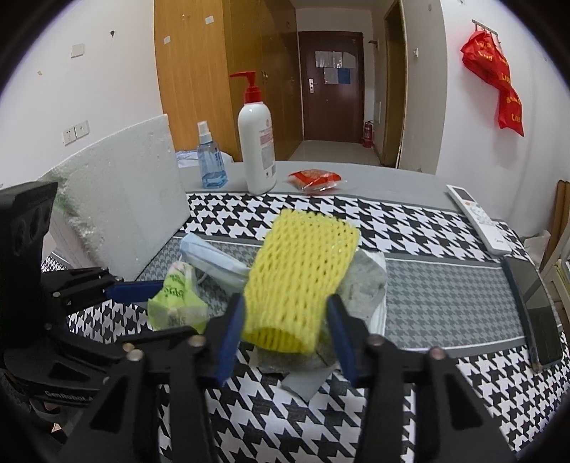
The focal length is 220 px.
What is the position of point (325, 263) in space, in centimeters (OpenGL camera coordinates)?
(2.5, -1.3, -13.5)

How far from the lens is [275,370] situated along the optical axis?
126 mm

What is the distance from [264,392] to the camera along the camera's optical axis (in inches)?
4.90

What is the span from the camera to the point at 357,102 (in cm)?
288.6

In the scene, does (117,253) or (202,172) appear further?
(202,172)

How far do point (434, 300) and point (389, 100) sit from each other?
265.9cm

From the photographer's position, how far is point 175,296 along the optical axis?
12.8cm

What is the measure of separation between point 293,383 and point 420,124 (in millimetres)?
1682

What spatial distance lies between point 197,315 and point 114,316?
5.41 inches

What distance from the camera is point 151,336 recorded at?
10.1cm

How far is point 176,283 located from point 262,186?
0.757 feet

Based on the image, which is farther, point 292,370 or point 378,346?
point 292,370

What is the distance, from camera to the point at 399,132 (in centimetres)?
209.6

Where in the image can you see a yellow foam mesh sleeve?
(303, 278)

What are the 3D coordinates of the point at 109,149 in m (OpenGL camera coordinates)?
(-0.174, 0.092, -0.148)

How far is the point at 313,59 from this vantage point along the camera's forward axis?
8.422 ft

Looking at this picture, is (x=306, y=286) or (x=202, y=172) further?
(x=202, y=172)

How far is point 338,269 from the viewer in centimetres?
13.4
